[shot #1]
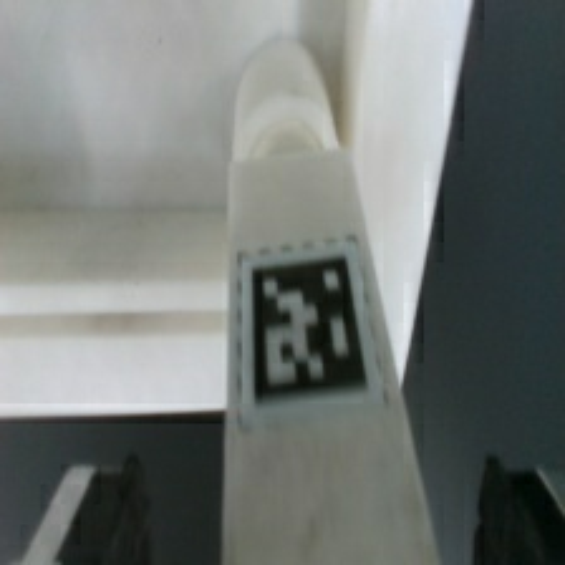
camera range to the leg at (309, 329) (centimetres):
7.8
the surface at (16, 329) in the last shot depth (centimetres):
12.6
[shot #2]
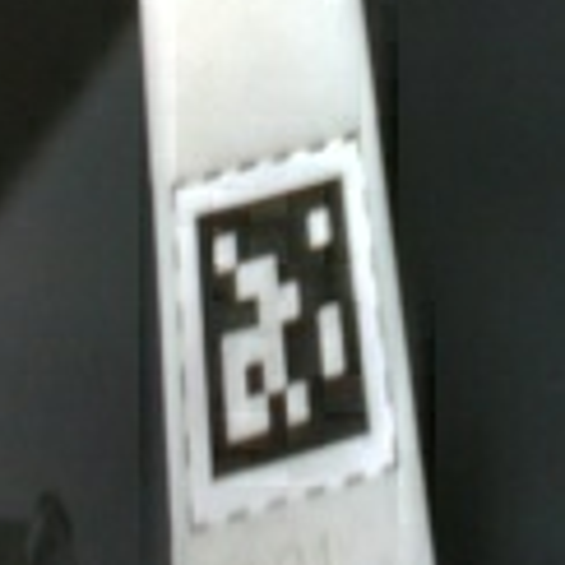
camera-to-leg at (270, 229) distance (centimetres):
9.4
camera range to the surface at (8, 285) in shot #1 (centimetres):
12.5
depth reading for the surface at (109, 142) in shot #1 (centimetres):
13.6
